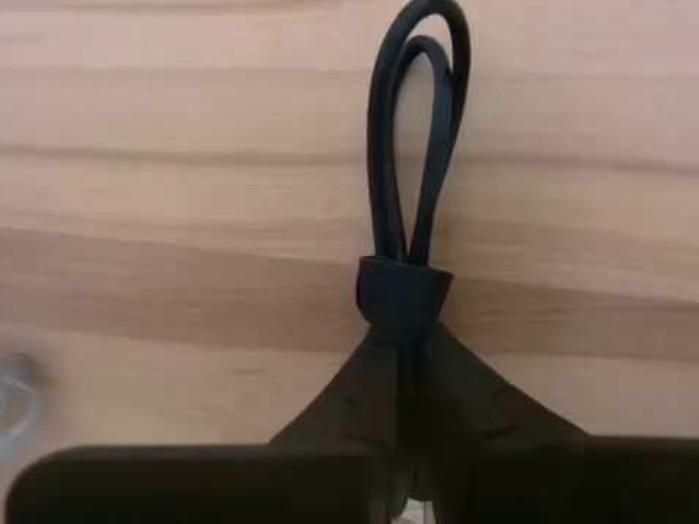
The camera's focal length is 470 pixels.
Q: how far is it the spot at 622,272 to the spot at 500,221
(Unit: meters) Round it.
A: ~0.03m.
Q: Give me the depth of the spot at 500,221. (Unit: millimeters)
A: ~103mm.
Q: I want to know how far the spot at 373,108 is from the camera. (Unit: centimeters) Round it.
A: ~10cm.
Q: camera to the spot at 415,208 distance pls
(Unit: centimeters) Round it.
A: ~11cm.
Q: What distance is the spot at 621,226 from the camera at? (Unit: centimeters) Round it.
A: ~10cm.
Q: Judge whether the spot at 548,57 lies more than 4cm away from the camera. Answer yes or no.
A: Yes.
